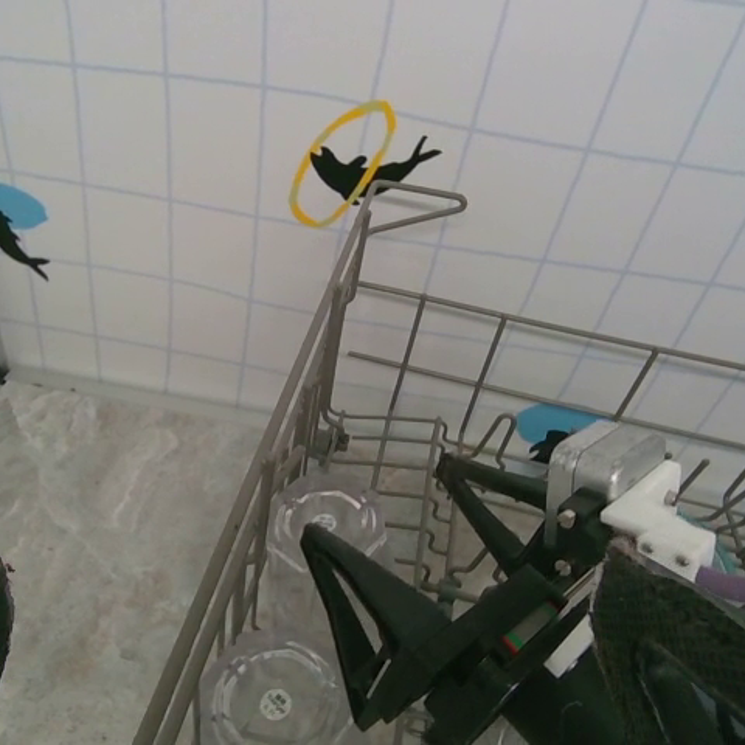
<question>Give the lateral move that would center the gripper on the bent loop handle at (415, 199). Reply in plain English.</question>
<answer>Close to 3.4 inches right.</answer>
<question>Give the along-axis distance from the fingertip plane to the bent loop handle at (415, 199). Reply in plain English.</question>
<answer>15.7 inches along the approach axis.</answer>
